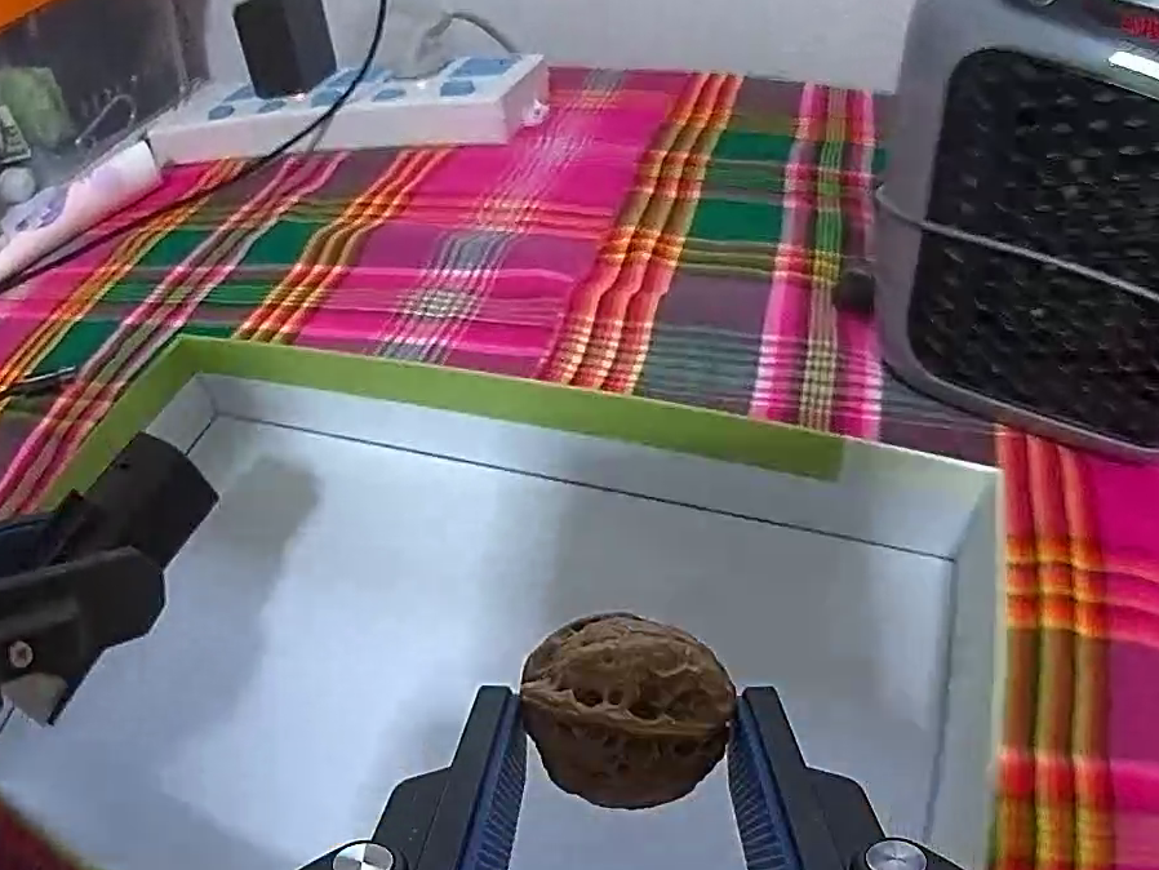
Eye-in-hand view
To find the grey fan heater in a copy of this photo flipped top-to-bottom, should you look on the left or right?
right
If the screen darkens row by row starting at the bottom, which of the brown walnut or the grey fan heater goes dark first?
the brown walnut
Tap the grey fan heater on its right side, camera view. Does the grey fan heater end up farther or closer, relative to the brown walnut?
closer
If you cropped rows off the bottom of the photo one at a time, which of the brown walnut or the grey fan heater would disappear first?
the brown walnut
